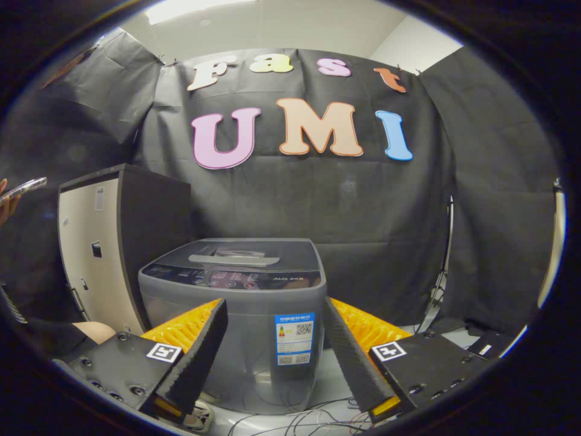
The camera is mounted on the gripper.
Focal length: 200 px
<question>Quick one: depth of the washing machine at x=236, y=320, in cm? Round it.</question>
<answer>around 26 cm</answer>
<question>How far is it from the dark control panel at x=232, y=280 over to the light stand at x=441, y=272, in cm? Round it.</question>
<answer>around 102 cm</answer>
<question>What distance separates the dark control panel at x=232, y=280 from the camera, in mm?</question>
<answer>around 306 mm</answer>
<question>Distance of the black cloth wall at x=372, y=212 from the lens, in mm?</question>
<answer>around 718 mm</answer>
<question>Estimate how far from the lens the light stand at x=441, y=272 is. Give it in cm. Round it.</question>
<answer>around 77 cm</answer>
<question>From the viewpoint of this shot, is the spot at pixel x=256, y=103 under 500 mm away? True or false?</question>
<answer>false</answer>
